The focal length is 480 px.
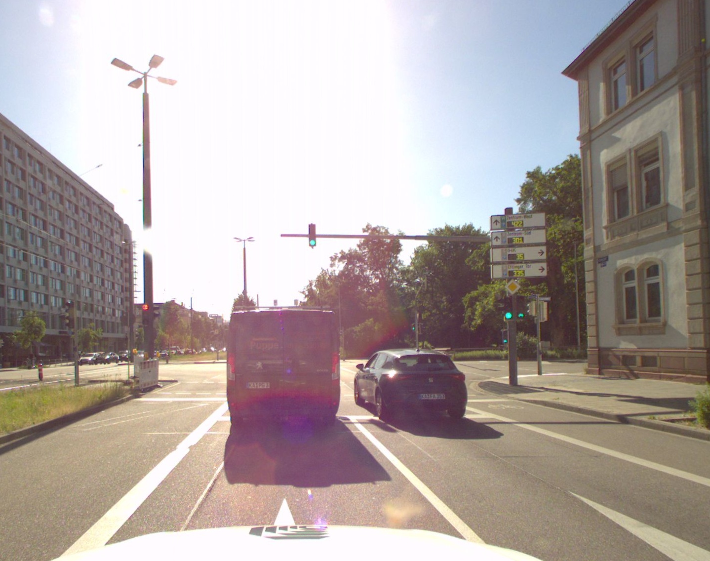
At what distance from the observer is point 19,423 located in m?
7.63

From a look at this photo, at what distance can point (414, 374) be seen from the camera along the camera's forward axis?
931 centimetres

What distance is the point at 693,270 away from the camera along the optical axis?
1579 cm

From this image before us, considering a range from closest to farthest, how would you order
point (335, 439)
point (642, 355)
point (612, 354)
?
point (335, 439)
point (642, 355)
point (612, 354)

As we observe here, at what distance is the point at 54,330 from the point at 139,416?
72024 millimetres

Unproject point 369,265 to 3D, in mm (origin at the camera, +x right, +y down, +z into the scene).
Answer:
(1559, -1924, 70996)

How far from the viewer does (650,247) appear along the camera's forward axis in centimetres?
1755

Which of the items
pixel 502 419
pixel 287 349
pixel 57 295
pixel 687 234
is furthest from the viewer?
pixel 57 295

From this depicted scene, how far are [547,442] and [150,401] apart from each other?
1012 centimetres

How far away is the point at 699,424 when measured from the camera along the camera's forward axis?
29.3 feet

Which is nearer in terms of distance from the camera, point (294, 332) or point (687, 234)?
point (294, 332)

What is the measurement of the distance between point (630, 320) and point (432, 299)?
55.6m

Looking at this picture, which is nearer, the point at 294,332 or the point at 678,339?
the point at 294,332

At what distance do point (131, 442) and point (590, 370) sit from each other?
18183 mm

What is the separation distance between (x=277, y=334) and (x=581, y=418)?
6361 millimetres

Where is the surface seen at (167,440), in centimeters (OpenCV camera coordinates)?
(-307, 256, 718)

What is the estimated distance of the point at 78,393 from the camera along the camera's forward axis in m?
11.5

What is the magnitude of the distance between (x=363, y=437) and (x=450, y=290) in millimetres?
70065

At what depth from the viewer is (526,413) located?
10812 millimetres

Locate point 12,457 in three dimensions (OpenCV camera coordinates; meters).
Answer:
(-4.71, 2.37, 5.71)

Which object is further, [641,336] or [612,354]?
[612,354]

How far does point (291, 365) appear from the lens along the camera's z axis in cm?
817

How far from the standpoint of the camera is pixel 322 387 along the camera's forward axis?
26.8 feet
